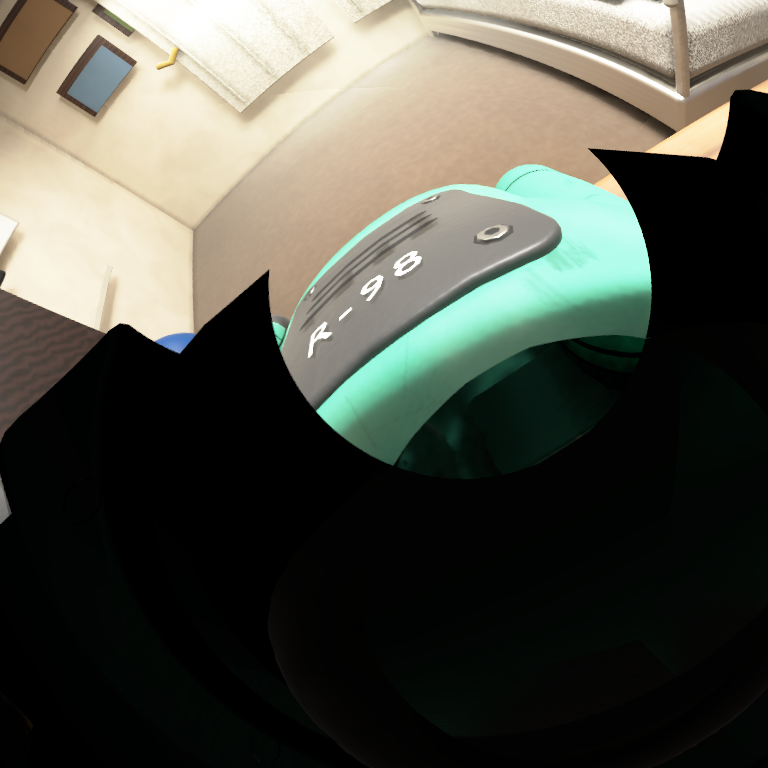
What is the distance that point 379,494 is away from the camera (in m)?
0.02

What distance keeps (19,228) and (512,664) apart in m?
2.42

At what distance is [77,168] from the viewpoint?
1.76 metres

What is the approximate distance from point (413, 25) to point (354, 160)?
1.50 metres

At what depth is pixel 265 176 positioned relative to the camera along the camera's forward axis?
7.743 feet

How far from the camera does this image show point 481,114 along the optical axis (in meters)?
1.46

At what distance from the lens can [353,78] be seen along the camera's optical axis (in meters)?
2.20

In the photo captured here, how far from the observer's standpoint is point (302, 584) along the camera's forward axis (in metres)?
0.02

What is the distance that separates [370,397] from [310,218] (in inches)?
81.66

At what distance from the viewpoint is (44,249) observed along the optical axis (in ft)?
4.38

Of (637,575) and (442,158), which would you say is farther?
(442,158)

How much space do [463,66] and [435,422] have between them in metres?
2.53

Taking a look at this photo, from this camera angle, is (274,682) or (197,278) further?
(197,278)

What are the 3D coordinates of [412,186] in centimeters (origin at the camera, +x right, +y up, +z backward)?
(12.8, 88.8, -153.6)

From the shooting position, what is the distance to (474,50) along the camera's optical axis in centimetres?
167.3

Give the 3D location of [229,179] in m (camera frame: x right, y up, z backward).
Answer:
(-1.242, 1.644, -2.554)

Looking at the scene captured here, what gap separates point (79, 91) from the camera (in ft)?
4.42

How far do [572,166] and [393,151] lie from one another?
936 millimetres

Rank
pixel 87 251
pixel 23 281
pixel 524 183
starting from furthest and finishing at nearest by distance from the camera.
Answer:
pixel 87 251 > pixel 23 281 > pixel 524 183

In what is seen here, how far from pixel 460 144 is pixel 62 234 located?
2.20 m

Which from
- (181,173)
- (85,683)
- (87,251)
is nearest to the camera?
(85,683)

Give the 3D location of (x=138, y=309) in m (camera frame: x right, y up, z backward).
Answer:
(-1.413, 0.429, -1.827)
